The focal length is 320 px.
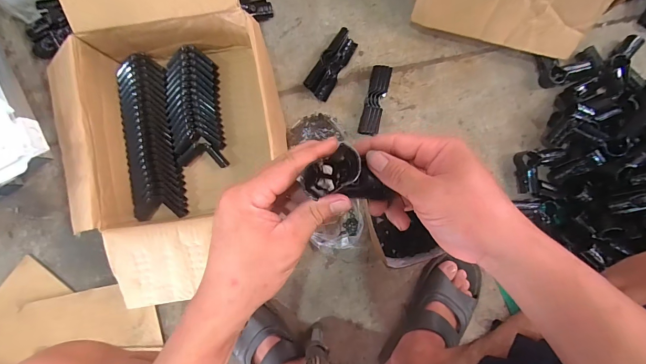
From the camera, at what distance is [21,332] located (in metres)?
0.627

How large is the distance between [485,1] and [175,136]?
61.6 centimetres

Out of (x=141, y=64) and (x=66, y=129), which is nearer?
(x=66, y=129)

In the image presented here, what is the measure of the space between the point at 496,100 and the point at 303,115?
39.5cm

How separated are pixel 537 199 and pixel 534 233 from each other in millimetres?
456

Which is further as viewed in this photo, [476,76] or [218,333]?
[476,76]

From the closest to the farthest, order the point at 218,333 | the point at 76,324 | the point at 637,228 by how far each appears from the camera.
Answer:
1. the point at 218,333
2. the point at 637,228
3. the point at 76,324

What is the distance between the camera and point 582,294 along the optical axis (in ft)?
0.729

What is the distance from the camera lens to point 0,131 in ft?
1.446

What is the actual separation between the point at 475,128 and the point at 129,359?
65.3 centimetres

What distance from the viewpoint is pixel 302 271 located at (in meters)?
0.632

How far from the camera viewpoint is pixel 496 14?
1.923ft

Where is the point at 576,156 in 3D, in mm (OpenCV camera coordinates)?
(475, -48, 602)

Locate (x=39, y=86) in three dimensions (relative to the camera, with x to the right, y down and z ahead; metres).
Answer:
(-0.585, -0.197, 0.674)

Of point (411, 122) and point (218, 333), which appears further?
point (411, 122)

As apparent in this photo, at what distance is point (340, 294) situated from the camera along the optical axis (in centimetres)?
63.0

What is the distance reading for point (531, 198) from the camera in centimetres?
61.4

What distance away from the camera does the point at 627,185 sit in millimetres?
536

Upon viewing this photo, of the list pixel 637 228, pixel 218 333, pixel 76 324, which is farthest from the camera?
pixel 76 324

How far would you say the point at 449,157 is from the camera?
25.9 cm

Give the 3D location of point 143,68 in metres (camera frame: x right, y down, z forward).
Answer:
(-0.342, -0.216, 0.620)

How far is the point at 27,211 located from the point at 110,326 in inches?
11.24

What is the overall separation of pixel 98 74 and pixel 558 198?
0.871 meters
